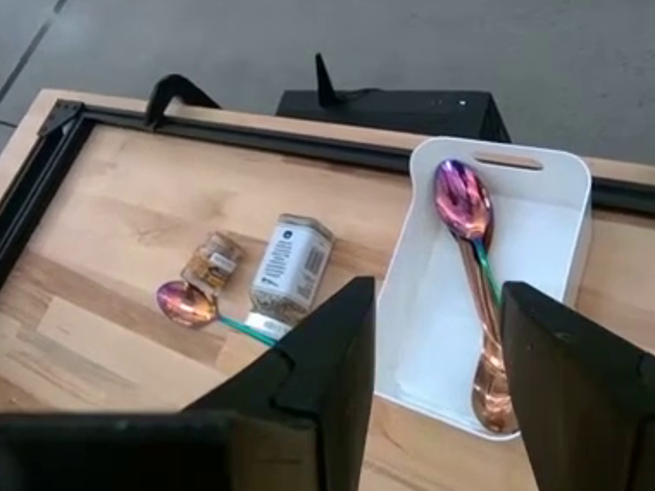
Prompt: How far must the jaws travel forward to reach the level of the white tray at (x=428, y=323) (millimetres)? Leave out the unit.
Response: 301

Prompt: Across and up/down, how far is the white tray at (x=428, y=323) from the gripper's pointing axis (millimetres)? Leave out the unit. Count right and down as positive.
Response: 21, 192

